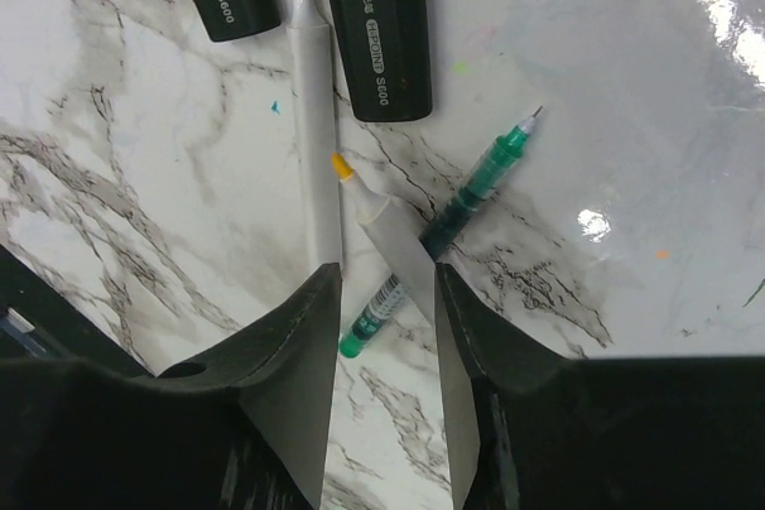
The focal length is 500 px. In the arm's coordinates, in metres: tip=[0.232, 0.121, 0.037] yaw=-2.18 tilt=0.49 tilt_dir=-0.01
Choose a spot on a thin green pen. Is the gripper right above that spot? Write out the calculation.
Thin green pen: pixel (506, 150)
Where the gripper would land: (399, 253)
Error right in the picture ≈ 0.031 m
Error up in the picture ≈ 0.035 m
Picture right, in the arm's axes = (cos(yaw), sin(yaw)) = (cos(-2.18), sin(-2.18)) = (-0.572, -0.820)
Picture up, in the arm's axes = (-sin(yaw), cos(yaw)) = (0.820, -0.572)
Move = error right · picture right + error up · picture up = 0.031 · (-0.572, -0.820) + 0.035 · (0.820, -0.572) = (0.011, -0.045) m
New position = tip + move = (0.232, 0.121) + (0.011, -0.045) = (0.243, 0.076) m
Distance to move = √(0.011² + (-0.045)²) = 0.046 m
Lined up (within 0.02 m)? 0.046 ≥ 0.02, so no
